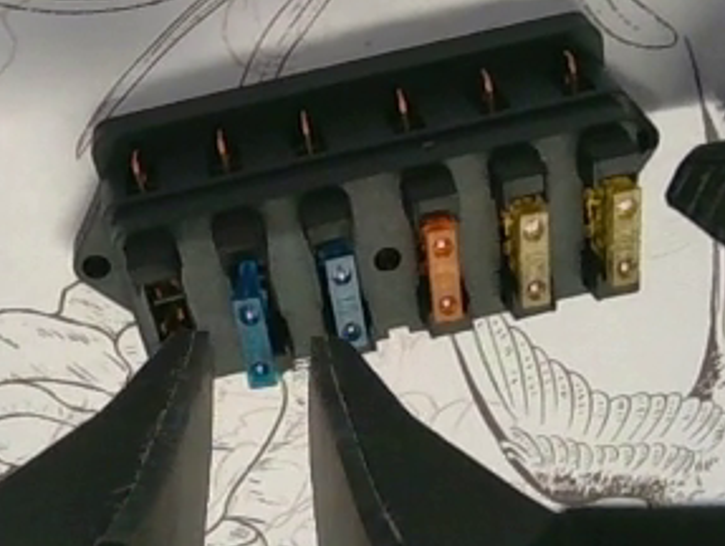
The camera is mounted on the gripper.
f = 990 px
Could you check if the spot at (716, 112) is closer to the camera than 0.1 metres?

No.

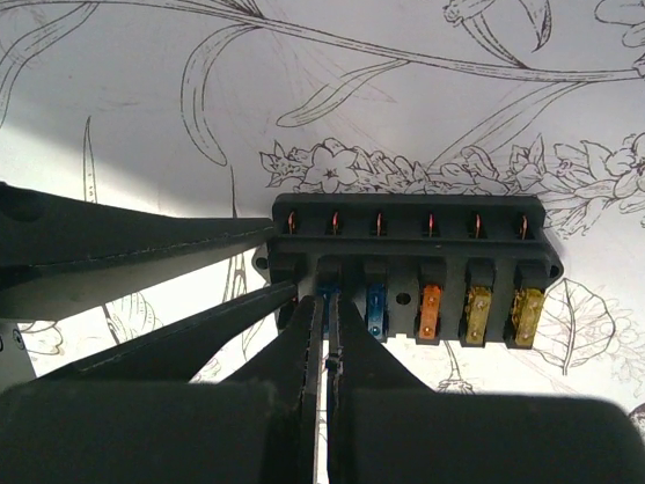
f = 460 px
Could you check if the spot at (352, 185) is closer to the camera than 0.3 metres?

Yes.

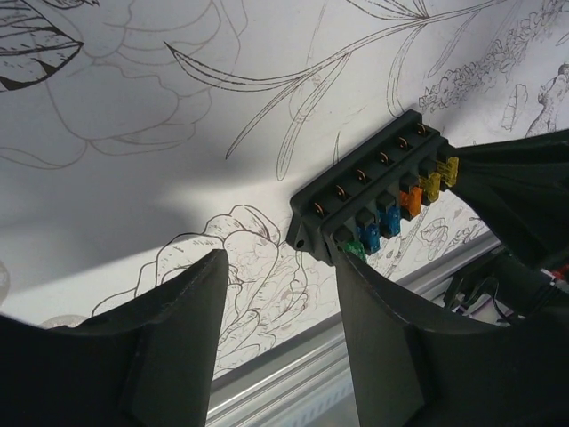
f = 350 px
Could you check if the spot at (434, 229) is closer to the camera than 0.2 metres?

No.

